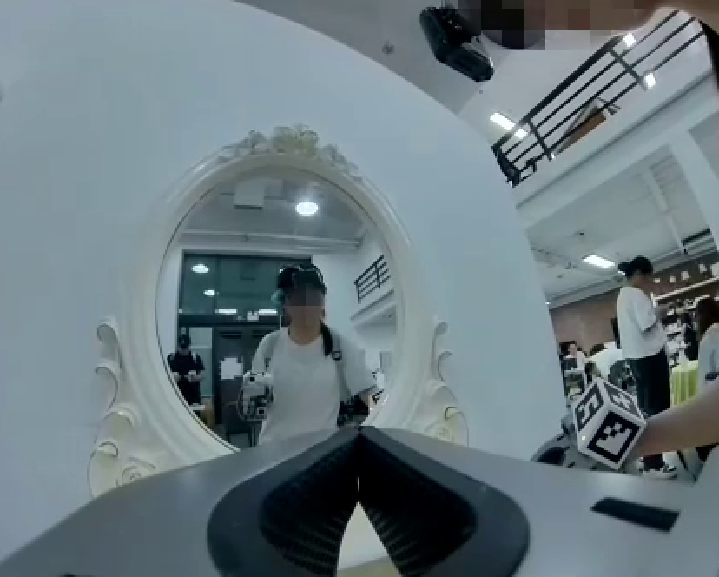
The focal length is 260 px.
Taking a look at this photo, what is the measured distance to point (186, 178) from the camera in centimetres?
41.1

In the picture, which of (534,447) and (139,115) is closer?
(139,115)

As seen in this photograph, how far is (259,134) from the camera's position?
47.9cm

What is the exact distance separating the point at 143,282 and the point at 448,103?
4.988m

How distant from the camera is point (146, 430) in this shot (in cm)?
27.5

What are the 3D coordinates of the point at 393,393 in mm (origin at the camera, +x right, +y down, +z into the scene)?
(62, 192, 455)

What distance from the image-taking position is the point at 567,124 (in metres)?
2.398

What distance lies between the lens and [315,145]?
52.6 centimetres

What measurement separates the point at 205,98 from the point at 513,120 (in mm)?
5274

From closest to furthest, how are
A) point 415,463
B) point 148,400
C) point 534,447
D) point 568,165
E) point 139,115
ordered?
point 415,463 → point 148,400 → point 139,115 → point 534,447 → point 568,165

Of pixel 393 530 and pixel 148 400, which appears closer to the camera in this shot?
pixel 393 530

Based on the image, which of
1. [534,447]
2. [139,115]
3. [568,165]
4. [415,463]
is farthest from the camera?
[568,165]

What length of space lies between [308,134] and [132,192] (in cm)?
37.0

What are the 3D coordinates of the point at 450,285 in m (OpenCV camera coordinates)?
(0.216, -0.007, 0.604)

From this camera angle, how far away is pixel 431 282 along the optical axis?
573mm

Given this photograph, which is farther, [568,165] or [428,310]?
[568,165]

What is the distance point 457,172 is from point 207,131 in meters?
0.750

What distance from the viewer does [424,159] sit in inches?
29.76

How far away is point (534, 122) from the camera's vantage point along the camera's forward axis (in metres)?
2.707

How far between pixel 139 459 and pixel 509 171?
418.4 centimetres

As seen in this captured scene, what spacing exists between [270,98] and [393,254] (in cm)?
51.9

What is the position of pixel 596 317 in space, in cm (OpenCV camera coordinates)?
(544.6, 62.3, 484.4)

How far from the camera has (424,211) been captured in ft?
2.148
